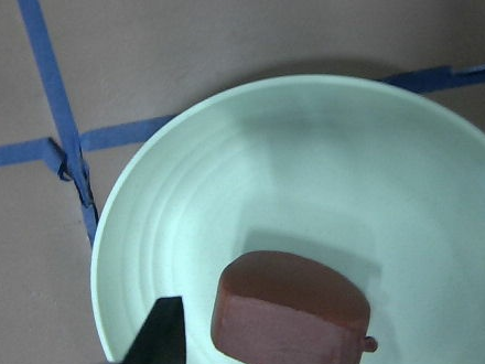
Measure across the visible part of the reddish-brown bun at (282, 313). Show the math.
Physical size: about 6.7 cm
Endpoints: (216, 293), (374, 342)
Apparent size = sqrt((374 - 216)^2 + (342 - 293)^2) = 165 px
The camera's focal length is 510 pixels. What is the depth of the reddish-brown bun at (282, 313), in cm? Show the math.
Distance from the camera = focal length * physical size / apparent size = 510 * 6.7 / 165 = 20.7 cm
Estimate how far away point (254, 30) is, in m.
0.22
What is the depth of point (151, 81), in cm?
22.8
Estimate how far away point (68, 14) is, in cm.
22.6
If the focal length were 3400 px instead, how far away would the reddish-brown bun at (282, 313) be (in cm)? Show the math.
Distance from the camera = focal length * physical size / apparent size = 3400 * 6.7 / 165 = 138.1 cm
